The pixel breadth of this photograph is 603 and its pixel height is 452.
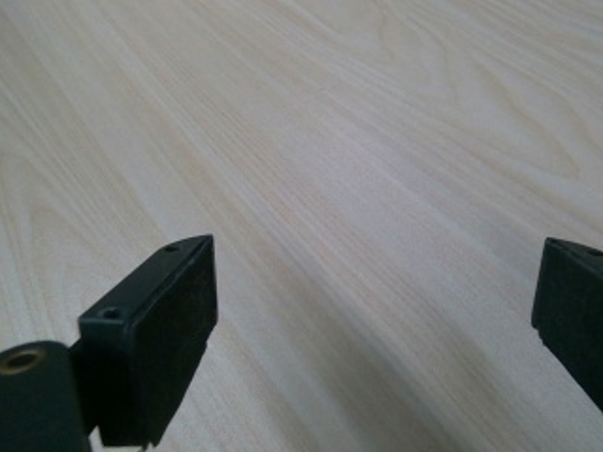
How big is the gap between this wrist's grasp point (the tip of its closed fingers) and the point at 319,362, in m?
0.046

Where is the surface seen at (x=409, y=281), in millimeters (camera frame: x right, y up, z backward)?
(38, -19, -140)

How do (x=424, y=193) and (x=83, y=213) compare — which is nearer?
(x=424, y=193)

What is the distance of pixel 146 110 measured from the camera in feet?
0.664

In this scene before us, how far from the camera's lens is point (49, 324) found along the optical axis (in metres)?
0.160

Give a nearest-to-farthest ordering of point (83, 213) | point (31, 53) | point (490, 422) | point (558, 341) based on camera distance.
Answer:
point (558, 341), point (490, 422), point (83, 213), point (31, 53)

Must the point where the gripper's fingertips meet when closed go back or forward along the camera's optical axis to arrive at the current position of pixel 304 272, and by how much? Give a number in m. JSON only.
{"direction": "forward", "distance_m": 0.038}

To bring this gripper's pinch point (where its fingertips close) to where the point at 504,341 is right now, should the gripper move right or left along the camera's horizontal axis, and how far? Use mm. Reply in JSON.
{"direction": "right", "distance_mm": 46}

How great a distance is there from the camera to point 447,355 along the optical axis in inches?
4.99

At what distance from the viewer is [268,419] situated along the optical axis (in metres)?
0.129

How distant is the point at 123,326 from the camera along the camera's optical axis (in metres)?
0.066

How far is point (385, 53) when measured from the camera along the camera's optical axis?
19.0 centimetres

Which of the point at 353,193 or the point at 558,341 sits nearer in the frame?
the point at 558,341

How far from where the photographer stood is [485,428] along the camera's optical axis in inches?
4.55

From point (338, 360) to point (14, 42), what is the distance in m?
0.258

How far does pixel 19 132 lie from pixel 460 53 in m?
0.215

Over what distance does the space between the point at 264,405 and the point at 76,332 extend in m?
0.076

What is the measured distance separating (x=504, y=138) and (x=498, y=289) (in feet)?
0.209

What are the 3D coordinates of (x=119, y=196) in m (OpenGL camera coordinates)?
(-0.077, 0.013, -0.181)

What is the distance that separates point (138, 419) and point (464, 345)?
98 millimetres

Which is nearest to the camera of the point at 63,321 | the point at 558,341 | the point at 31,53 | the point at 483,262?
the point at 558,341

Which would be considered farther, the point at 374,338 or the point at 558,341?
the point at 374,338

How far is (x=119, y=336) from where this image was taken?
0.215 ft

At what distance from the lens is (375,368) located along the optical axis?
12.9 centimetres

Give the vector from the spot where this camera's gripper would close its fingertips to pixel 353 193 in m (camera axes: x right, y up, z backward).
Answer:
(0.002, 0.019, -0.049)

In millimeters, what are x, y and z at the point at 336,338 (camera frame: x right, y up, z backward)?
(12, -37, -136)

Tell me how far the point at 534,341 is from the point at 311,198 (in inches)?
3.64
